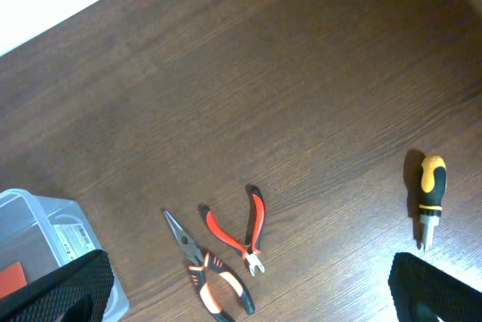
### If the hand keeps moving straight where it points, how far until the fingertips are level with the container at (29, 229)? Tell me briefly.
Approximately 0.236 m.

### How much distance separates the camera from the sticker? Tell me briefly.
0.323 m from the camera.

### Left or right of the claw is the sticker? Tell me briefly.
Should be left.

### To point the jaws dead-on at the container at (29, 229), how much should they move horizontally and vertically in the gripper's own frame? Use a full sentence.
The gripper should go 0.296 m to the left and 0.172 m down.

